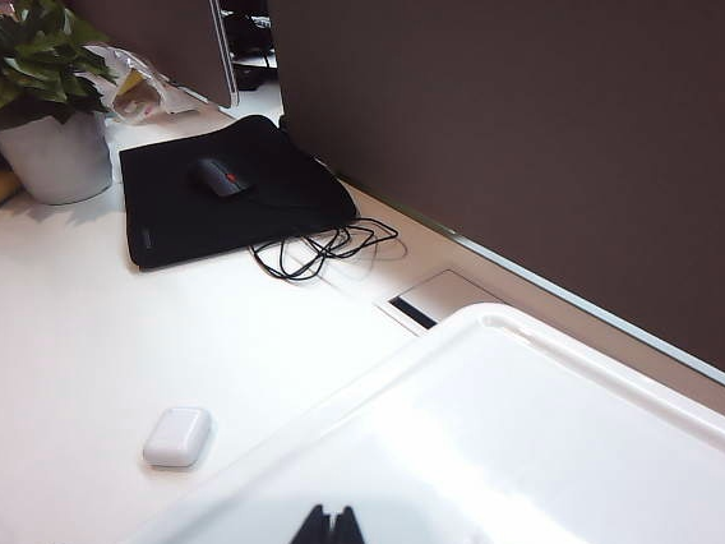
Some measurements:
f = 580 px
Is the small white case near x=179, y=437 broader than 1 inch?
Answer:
Yes.
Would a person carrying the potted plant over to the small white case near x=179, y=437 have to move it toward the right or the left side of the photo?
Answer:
right
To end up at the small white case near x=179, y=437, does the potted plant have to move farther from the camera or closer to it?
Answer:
closer
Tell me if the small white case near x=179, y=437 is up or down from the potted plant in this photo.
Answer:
down
